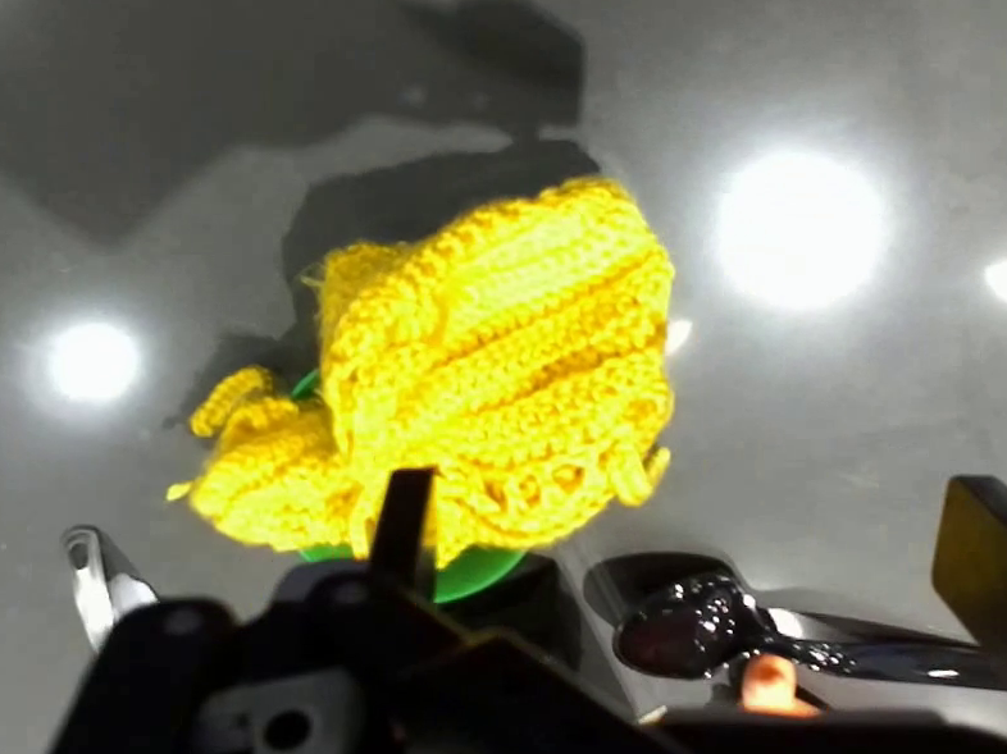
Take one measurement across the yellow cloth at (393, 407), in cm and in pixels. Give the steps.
True size ≈ 18.3 cm
Edges: (210, 459), (665, 332)
Size in the image = √((665 - 210)² + (459 - 332)²) = 472 px
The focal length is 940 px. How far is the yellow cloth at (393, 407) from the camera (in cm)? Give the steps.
Distance = focal length · true size / size in the image = 940 · 18.3 / 472 = 36.4 cm
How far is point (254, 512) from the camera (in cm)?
36.8
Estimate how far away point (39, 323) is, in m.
0.43
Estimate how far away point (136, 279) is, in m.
0.42
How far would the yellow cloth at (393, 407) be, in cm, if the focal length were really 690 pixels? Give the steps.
Distance = focal length · true size / size in the image = 690 · 18.3 / 472 = 26.8 cm
